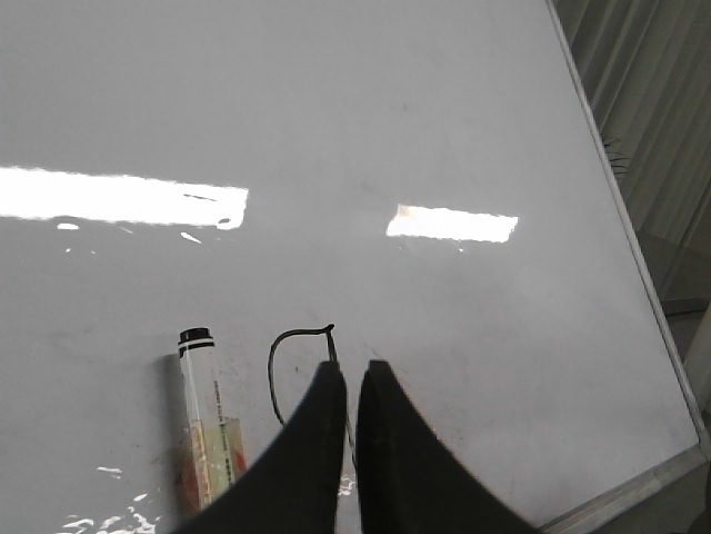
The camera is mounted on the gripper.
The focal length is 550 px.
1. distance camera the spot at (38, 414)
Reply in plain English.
Roughly 22 cm from the viewpoint.
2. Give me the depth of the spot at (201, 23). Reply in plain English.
33 cm.
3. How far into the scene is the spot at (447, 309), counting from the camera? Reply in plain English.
Looks like 38 cm.
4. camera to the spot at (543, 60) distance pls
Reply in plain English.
Roughly 64 cm.
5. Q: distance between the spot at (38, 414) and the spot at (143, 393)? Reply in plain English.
Best guess: 4 cm.
